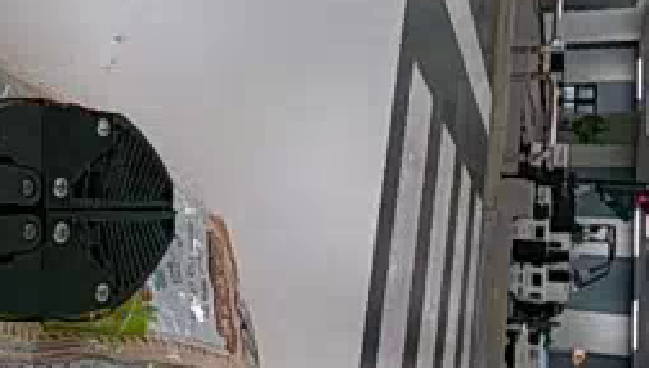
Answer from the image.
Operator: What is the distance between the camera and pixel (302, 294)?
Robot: It's roughly 43.4 centimeters from the lens.
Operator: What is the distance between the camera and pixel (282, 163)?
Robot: It's roughly 40.0 centimeters from the lens.
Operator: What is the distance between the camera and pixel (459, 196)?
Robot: It's roughly 502.2 centimeters from the lens.
